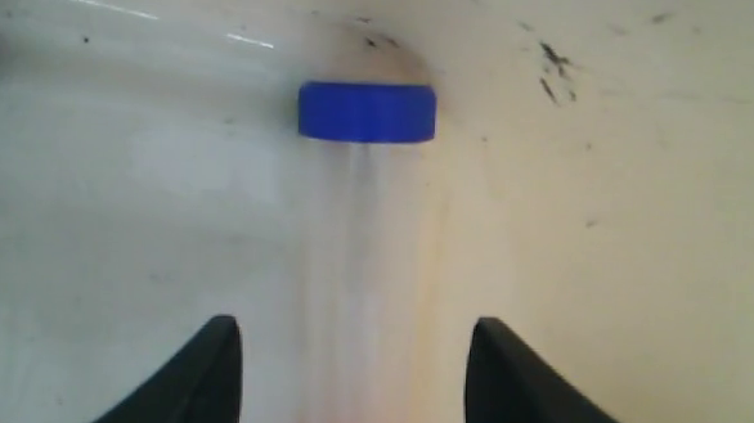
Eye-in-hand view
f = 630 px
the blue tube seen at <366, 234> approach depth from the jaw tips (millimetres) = 59
